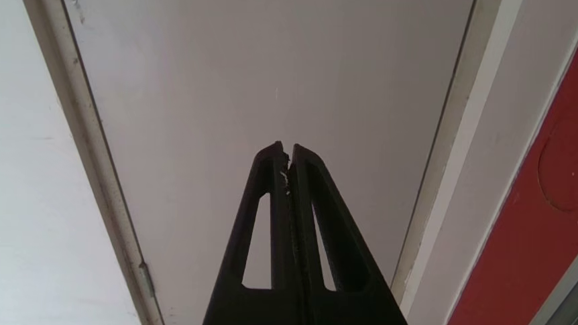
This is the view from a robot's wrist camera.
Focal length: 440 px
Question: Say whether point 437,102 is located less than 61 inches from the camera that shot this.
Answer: Yes.

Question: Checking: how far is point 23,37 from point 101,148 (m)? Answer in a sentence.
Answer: The straight-line distance between point 23,37 and point 101,148 is 0.20 metres.

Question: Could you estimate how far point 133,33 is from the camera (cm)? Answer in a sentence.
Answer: In this image, the depth of point 133,33 is roughly 54 centimetres.

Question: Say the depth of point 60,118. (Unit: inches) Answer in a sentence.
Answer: The z-distance from the camera to point 60,118 is 23 inches.

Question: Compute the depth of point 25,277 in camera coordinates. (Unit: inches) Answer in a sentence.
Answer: The distance from the camera to point 25,277 is 31 inches.

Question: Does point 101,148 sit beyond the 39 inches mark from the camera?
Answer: No.

